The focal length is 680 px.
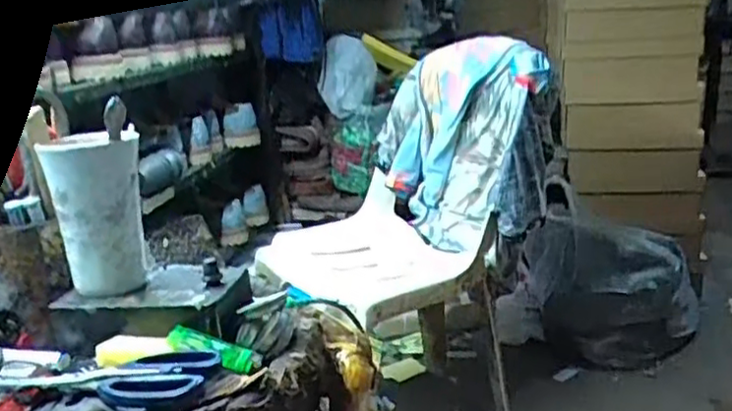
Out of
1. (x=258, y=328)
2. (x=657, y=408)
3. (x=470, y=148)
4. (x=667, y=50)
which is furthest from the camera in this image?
(x=667, y=50)

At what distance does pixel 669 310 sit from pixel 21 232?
142.1 centimetres

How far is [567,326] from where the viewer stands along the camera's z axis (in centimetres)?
161.3

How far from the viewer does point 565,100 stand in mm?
1707

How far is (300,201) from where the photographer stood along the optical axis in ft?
6.361

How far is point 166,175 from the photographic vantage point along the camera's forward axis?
1.339 m

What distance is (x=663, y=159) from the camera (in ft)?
5.895

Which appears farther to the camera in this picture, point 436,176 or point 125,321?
point 436,176

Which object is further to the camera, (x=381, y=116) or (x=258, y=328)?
(x=381, y=116)

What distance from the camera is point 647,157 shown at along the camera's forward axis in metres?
1.835

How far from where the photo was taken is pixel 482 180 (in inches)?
51.16

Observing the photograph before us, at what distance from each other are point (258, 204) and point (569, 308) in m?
0.820

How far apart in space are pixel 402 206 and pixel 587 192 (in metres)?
0.681

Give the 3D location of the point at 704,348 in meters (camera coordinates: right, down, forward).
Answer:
(0.776, 0.328, 1.559)

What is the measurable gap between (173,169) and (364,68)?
0.790m

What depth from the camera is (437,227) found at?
4.546ft

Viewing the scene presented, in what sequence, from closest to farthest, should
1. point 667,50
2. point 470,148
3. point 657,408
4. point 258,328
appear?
point 258,328 → point 470,148 → point 657,408 → point 667,50

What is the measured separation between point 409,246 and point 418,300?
0.264 m

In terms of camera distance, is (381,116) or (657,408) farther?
(381,116)

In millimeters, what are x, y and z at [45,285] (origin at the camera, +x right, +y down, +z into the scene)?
(-296, 74, 629)

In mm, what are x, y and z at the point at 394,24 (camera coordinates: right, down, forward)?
(104, -675, 2533)

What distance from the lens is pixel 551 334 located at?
1624mm

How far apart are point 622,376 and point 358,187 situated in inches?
32.66
